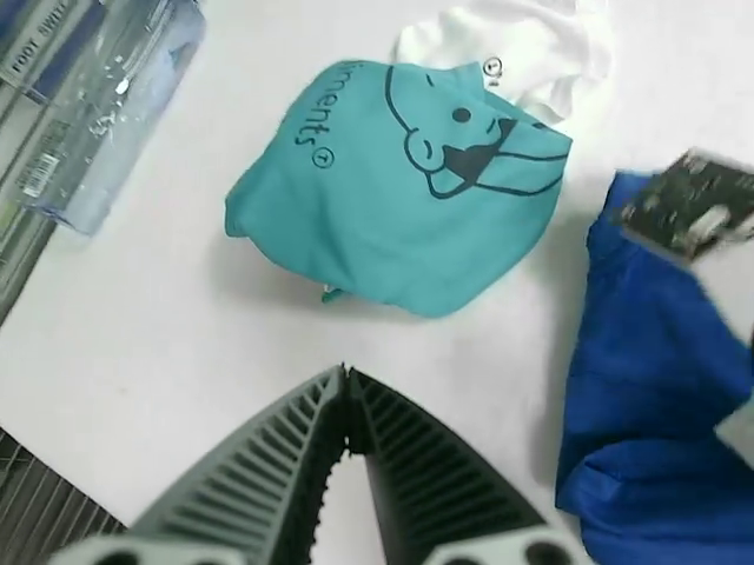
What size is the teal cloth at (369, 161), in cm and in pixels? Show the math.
Physical size ≈ 16.4 cm
Opposite edges: (291, 106), (514, 263)
Apparent size = √((514 - 291)² + (263 - 106)²) = 273 px
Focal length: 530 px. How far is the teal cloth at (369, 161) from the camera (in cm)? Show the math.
Depth = focal length × physical size / apparent size = 530 × 16.4 / 273 = 31.8 cm
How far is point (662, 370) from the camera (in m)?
0.25
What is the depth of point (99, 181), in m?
0.43
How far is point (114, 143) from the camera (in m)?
0.43
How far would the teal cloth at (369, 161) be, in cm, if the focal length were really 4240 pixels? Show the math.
Depth = focal length × physical size / apparent size = 4240 × 16.4 / 273 = 254.7 cm
